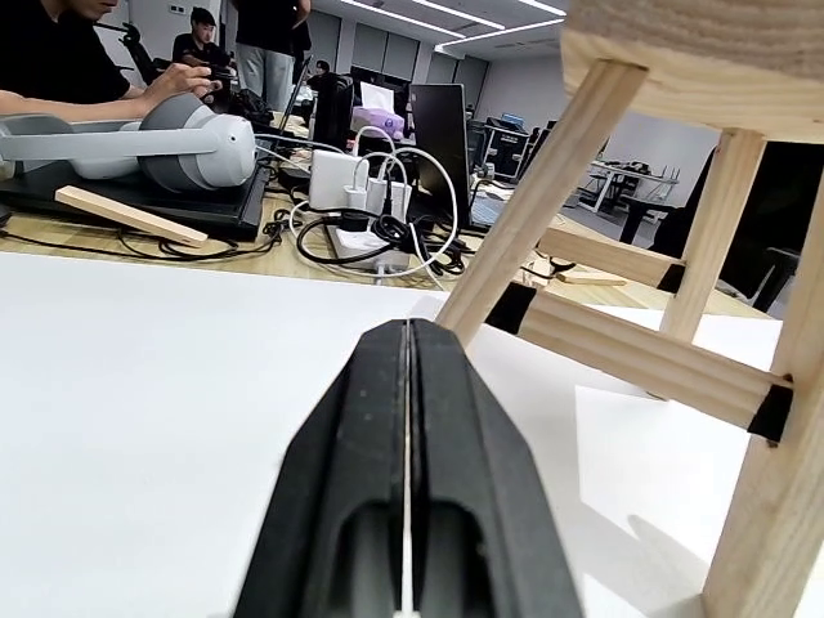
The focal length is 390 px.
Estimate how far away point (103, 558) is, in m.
0.158
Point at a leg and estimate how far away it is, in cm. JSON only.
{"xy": [608, 90], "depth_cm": 15.0}
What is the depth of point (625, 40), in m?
0.131
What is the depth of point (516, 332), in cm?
18.1
